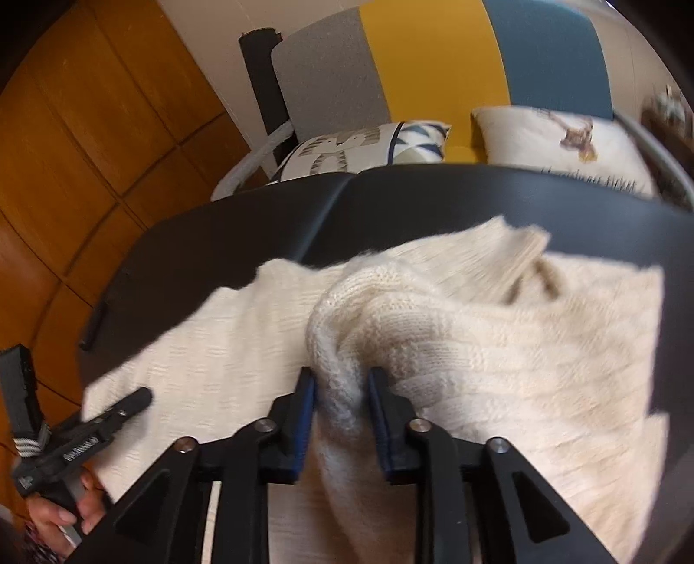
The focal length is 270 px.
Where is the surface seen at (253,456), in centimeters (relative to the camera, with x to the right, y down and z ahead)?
(-2.5, 4.4, 6.2)

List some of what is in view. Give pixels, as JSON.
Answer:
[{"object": "sweater", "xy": [499, 338]}]

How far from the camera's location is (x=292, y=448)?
0.07 m

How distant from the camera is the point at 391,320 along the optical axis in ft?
0.39

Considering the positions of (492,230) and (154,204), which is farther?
(154,204)

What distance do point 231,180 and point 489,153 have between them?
2.371 ft

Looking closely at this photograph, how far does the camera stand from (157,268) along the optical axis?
20.04 inches

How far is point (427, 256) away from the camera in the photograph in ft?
0.72

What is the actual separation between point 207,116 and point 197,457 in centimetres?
157.7

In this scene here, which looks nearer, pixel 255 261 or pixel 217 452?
pixel 217 452

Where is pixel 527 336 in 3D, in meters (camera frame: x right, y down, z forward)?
(0.122, 0.024, 0.144)

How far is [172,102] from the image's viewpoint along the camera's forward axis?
2.732ft

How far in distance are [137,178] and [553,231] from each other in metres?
1.33

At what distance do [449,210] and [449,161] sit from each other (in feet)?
1.69

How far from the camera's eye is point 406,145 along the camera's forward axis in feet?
1.88

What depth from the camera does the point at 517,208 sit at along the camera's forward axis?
0.787 ft

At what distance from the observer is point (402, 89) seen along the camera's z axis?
2.011 feet

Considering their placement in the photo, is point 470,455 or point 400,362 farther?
point 400,362
